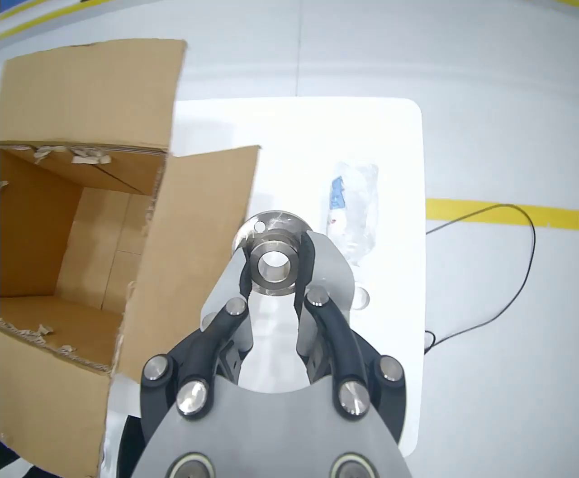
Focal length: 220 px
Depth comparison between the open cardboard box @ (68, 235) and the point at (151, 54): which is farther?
The open cardboard box @ (68, 235), it's more distant.
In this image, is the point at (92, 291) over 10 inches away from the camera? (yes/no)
Yes.
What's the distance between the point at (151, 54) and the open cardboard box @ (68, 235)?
About 14.8 inches apart.
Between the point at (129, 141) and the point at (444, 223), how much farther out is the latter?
It's 25.4 inches farther away.
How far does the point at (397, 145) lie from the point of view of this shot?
About 14.6 inches from the camera.
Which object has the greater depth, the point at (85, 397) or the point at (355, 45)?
It would be the point at (355, 45).
